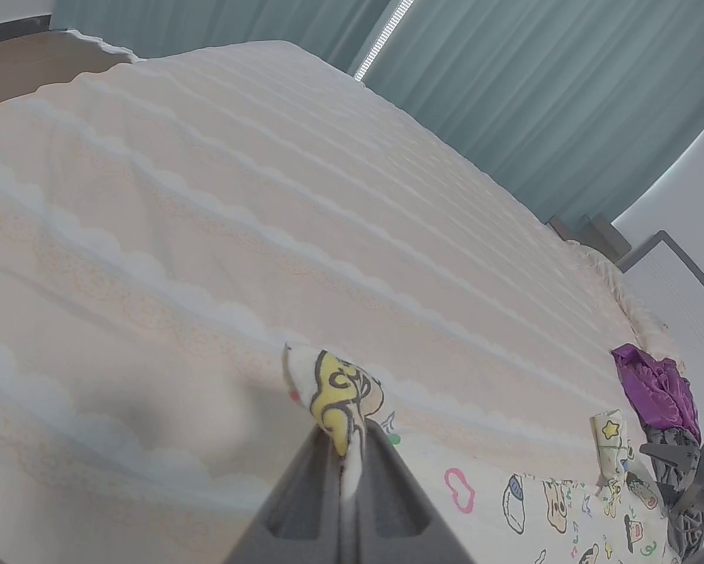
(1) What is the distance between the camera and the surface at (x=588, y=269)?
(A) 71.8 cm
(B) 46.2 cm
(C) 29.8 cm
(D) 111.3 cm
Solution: D
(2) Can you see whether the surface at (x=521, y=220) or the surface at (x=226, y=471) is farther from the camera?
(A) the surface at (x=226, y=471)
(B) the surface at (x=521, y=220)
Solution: B
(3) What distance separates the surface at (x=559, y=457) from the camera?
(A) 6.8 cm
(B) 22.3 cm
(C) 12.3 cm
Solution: B
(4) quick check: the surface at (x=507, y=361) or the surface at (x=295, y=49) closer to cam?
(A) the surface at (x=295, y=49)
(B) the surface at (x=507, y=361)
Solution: B
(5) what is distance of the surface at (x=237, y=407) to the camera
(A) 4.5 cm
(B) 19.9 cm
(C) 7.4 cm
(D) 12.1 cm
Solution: D
